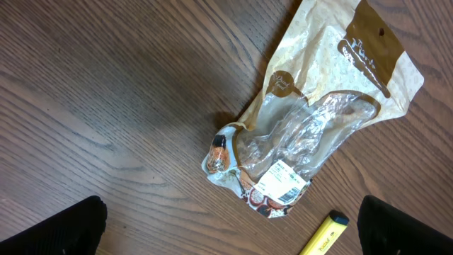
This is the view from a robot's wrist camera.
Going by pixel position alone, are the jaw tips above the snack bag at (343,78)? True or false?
False.

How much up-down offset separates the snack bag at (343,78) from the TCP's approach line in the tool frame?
Approximately 1.0 in up.

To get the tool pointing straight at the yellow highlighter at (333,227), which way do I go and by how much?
5.1 in right and 6.3 in down in the gripper's own frame.

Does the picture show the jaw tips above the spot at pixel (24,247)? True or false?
True.

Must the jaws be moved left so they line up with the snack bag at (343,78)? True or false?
False.

